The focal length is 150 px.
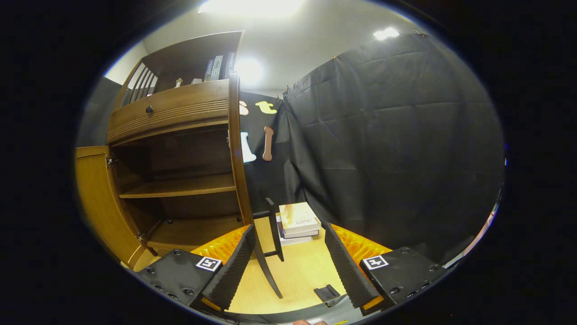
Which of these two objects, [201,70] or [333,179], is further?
[333,179]

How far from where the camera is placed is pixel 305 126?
117.7 centimetres

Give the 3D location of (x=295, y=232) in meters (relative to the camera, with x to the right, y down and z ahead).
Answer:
(0.024, 0.341, 0.586)

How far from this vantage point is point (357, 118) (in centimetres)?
74.0

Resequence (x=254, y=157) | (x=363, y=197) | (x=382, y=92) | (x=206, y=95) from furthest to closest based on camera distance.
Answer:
(x=254, y=157), (x=363, y=197), (x=382, y=92), (x=206, y=95)

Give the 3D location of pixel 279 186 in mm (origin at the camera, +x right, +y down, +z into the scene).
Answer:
(-83, 196, 1189)

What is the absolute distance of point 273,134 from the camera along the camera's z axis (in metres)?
1.216

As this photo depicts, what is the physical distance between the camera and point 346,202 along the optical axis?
0.892 meters

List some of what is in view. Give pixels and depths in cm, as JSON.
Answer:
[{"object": "light wooden floor", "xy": [297, 271], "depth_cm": 42.0}]

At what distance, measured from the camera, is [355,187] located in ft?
2.692

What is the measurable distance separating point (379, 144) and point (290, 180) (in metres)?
0.827

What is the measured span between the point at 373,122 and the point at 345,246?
0.774 metres

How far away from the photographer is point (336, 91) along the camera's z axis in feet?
2.715

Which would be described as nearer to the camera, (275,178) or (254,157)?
(254,157)

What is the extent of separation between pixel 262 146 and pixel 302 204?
0.570m

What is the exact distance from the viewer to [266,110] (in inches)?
50.85

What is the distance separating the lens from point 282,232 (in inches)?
23.81

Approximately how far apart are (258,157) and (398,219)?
1.004 meters
